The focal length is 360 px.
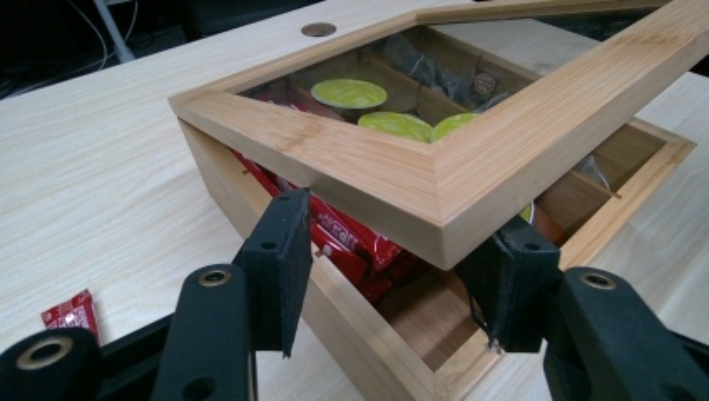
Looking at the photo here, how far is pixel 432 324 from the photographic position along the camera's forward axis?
0.21 meters

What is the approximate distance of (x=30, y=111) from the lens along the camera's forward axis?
0.38m

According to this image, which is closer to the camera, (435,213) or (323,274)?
(435,213)

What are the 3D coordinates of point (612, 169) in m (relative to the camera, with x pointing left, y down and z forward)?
(-0.177, -0.021, 0.246)

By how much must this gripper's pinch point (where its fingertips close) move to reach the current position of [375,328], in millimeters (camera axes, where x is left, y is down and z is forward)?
(2, 42, 26)

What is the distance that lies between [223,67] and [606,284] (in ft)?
1.51

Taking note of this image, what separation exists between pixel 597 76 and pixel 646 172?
0.401 ft

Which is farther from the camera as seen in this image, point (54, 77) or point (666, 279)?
point (54, 77)

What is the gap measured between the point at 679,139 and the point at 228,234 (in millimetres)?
297

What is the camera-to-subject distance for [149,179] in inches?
11.98

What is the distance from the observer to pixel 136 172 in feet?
1.02

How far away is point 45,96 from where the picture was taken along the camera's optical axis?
0.40 m

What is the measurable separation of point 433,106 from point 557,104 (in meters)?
0.15

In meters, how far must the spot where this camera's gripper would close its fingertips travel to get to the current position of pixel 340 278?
0.05

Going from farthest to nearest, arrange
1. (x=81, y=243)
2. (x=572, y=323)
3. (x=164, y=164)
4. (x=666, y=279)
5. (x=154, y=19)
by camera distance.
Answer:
(x=154, y=19) → (x=164, y=164) → (x=81, y=243) → (x=666, y=279) → (x=572, y=323)

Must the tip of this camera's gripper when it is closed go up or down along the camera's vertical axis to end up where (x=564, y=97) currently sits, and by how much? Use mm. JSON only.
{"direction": "up", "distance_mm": 36}

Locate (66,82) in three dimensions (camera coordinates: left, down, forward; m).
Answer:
(0.336, -0.137, 0.419)

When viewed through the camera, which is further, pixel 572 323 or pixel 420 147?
pixel 420 147

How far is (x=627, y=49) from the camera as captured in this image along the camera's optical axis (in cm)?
13.0

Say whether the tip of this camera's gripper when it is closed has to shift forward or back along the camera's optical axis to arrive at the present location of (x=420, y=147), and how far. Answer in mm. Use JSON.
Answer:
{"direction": "back", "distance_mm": 17}

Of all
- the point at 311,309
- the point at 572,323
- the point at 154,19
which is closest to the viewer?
the point at 572,323

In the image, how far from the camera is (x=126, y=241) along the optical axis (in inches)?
10.29

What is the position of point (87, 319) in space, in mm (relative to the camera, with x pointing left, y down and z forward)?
(156, 70, 211)

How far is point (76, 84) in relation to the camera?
1.364ft

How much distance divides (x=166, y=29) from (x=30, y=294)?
223.4 cm

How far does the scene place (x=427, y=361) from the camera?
0.20 meters

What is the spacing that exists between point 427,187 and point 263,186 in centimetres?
14.0
